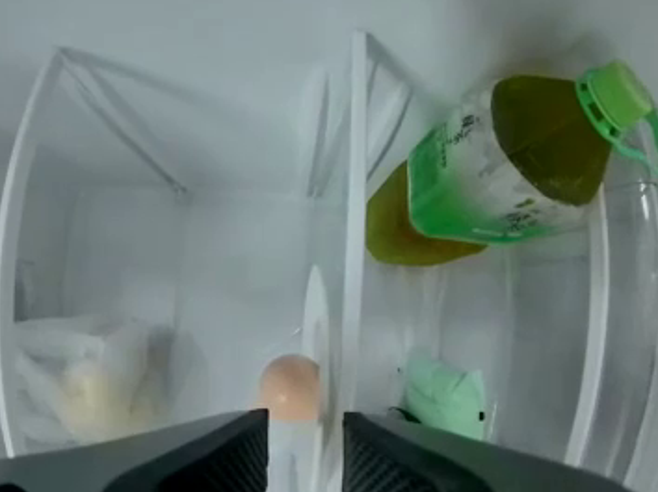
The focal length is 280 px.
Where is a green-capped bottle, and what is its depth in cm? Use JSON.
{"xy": [519, 155], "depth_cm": 12.2}
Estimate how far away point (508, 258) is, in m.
0.417
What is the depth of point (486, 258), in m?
0.417
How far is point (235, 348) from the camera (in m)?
0.399
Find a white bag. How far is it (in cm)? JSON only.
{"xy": [80, 375], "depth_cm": 23.1}
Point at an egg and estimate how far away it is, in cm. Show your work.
Pixel: (292, 387)
Endpoints: (289, 355), (289, 420)
Apparent size = 420 - 355 = 65 px
True size ~ 3.5 cm
Distance from the camera = focal length * true size / apparent size = 280 * 3.5 / 65 = 15.1 cm
